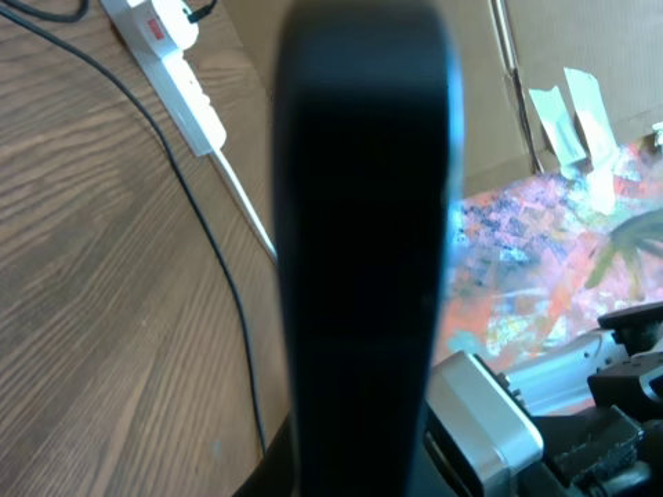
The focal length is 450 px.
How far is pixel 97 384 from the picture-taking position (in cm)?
27.8

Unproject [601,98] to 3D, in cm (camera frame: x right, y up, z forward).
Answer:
(51.6, 28.6, 82.6)

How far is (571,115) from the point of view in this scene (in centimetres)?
84.4

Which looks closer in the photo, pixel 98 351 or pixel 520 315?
pixel 98 351

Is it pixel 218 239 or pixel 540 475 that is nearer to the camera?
pixel 540 475

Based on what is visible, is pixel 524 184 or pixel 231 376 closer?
pixel 231 376

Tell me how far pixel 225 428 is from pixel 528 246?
0.830 metres

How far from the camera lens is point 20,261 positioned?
0.257 metres

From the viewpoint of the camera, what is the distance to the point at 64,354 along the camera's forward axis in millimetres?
264

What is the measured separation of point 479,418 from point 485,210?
2.896ft

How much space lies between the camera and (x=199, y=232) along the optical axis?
447mm

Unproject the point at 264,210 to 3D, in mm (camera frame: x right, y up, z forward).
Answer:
(-91, 52, 628)

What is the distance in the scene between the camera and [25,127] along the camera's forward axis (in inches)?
11.53

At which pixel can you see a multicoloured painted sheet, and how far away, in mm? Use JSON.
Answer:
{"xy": [630, 235], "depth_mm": 960}

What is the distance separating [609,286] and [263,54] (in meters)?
0.928

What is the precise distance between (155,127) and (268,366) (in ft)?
0.879

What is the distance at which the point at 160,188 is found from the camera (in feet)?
1.349

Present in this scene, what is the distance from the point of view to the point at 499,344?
1.138 m
